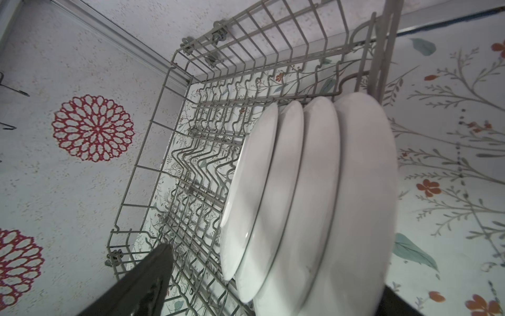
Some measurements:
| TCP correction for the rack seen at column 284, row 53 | 65mm to the right, 95mm up |
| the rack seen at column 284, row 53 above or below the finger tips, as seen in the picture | above |
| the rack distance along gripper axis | 292mm |
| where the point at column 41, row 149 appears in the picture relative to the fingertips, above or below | above |
